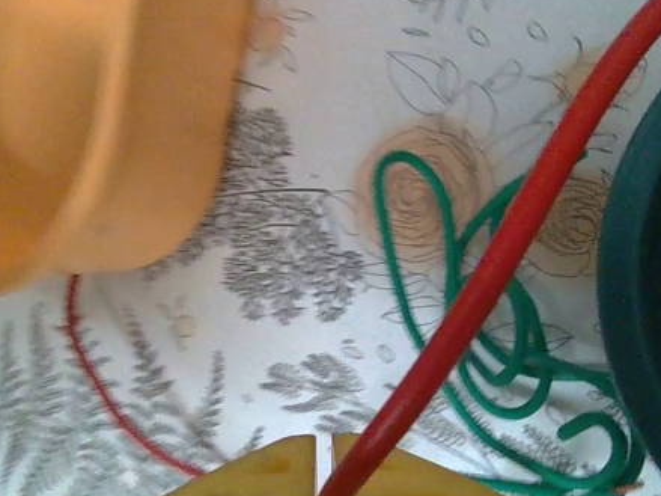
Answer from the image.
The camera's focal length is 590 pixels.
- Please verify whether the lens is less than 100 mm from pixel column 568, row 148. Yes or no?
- Yes.
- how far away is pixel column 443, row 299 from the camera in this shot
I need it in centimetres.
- About 16.4 cm.
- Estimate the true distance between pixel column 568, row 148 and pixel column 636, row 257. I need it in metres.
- About 0.030 m.
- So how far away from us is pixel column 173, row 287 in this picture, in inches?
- About 8.0 in.
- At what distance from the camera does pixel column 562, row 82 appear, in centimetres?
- About 15.6 cm.
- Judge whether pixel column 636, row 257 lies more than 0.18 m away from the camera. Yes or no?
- No.
